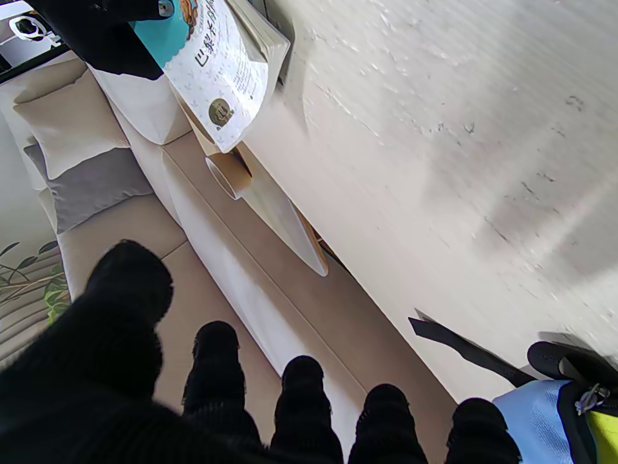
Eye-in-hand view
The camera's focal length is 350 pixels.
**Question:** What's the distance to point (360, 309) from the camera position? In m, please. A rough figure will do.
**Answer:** 0.52 meters

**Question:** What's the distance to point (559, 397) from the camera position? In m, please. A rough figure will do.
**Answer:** 0.17 meters

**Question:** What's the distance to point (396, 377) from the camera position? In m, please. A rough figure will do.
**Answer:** 0.46 meters

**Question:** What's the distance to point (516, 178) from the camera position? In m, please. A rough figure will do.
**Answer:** 0.16 meters

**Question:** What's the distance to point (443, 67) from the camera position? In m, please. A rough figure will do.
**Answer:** 0.16 meters

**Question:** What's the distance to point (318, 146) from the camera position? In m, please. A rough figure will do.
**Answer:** 0.36 meters

